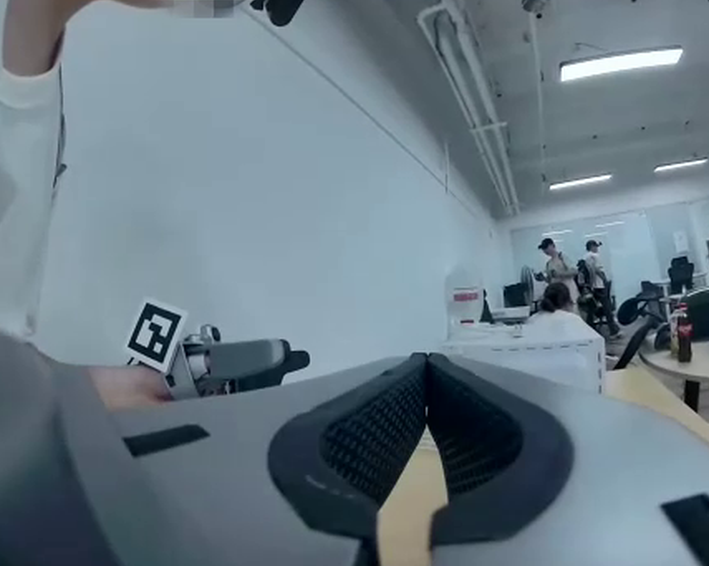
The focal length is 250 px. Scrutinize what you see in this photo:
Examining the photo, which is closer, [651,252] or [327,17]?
[327,17]

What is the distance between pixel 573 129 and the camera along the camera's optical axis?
2.706 metres

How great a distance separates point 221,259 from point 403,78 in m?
1.994

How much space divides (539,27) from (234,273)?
3.282m

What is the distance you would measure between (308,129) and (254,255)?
0.554 metres

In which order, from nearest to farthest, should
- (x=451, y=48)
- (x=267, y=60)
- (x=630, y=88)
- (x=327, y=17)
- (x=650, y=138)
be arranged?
1. (x=267, y=60)
2. (x=327, y=17)
3. (x=451, y=48)
4. (x=630, y=88)
5. (x=650, y=138)

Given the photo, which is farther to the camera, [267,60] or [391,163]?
[391,163]

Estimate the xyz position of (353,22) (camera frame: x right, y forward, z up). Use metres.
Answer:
(-0.130, 1.125, 1.660)

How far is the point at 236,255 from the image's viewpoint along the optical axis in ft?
2.384

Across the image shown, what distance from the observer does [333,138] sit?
40.18 inches

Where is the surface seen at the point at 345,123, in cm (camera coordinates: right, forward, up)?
(-7.9, 107.1, 75.9)

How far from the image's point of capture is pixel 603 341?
0.429 meters

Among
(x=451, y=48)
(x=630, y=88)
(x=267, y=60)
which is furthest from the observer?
(x=630, y=88)

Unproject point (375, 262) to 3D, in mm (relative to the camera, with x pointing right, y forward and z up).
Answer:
(101, 1256, 102)

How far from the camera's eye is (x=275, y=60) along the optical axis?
2.440ft

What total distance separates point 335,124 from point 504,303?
15.811ft

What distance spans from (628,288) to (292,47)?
616.6cm

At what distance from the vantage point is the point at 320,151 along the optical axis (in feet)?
3.165

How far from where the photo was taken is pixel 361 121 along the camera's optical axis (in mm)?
1175

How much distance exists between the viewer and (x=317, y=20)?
890 mm

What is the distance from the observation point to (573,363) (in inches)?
18.48

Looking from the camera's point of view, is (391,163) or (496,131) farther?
(496,131)

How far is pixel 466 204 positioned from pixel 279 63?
262.8 centimetres
